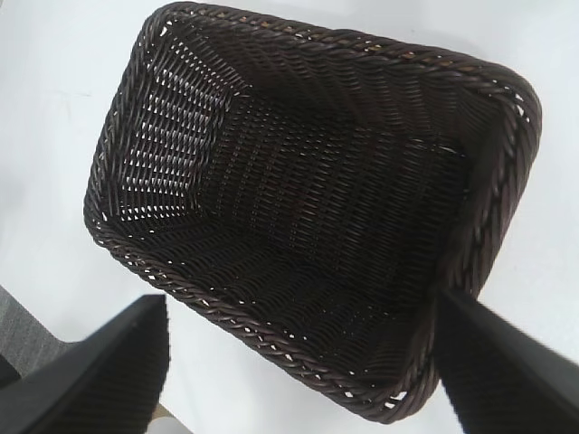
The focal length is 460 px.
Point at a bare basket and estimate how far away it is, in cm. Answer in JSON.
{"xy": [308, 227], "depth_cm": 36.7}
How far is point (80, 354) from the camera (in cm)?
8.7
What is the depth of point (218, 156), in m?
0.419
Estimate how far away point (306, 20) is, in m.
0.406
